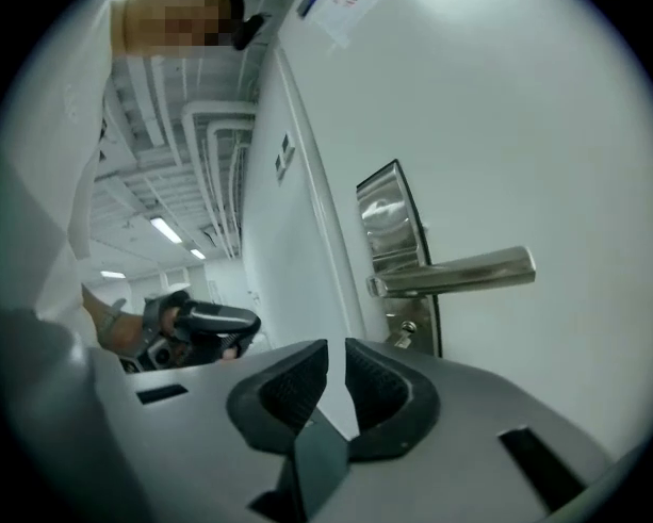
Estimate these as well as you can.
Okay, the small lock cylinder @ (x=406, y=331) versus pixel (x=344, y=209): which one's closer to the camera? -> small lock cylinder @ (x=406, y=331)
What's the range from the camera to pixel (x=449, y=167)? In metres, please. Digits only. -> 0.125
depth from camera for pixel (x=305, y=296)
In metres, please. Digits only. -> 0.675
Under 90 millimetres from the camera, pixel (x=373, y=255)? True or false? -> false
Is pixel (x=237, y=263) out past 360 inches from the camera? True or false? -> false
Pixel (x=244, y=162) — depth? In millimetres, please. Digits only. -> 1520
